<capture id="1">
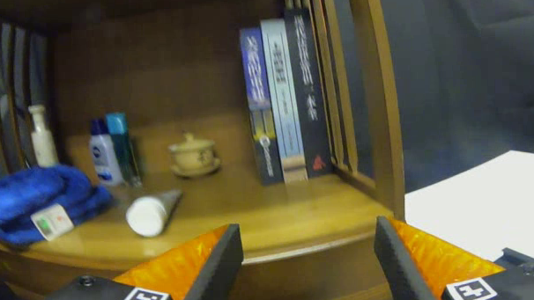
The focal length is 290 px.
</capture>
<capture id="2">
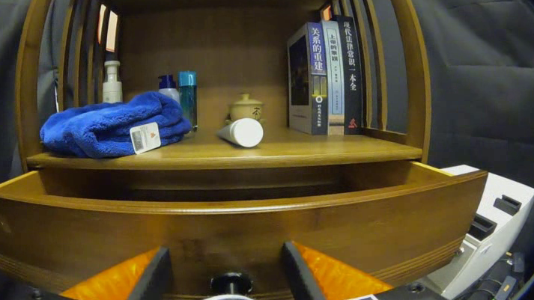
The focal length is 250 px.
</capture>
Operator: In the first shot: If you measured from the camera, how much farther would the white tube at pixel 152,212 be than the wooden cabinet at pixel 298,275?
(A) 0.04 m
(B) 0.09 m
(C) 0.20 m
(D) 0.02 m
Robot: (A)
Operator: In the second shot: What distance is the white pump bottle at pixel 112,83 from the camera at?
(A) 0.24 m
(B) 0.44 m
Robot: (B)
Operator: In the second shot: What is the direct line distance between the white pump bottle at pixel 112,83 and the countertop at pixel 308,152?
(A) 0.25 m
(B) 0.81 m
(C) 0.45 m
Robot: (C)
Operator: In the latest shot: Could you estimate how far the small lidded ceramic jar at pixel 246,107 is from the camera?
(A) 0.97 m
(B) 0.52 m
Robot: (B)
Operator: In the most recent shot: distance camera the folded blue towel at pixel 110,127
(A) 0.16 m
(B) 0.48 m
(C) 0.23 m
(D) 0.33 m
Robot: (C)
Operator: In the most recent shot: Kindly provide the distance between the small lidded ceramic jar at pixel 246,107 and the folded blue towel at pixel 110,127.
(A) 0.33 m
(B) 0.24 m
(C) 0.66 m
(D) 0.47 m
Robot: (A)
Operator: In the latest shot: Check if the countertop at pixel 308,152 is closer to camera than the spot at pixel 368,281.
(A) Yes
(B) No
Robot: (B)
